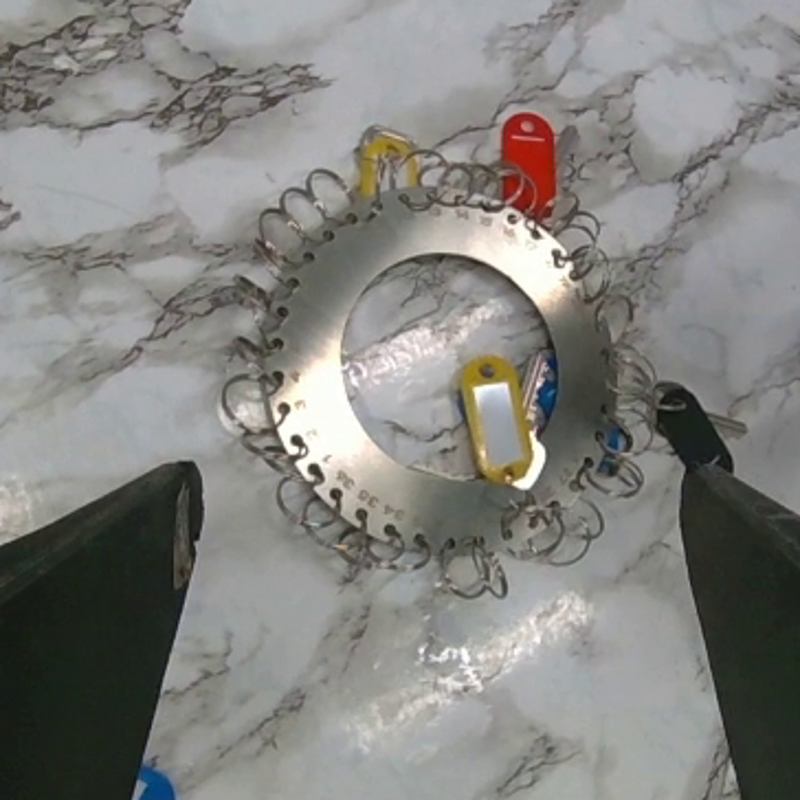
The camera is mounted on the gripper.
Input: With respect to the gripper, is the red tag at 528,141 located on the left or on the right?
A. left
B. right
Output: B.
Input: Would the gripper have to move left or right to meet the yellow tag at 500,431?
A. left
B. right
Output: B.
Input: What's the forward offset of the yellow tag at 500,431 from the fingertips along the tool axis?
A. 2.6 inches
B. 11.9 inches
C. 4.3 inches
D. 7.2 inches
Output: C.
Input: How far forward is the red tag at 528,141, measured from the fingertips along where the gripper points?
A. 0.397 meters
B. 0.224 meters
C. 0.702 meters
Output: B.
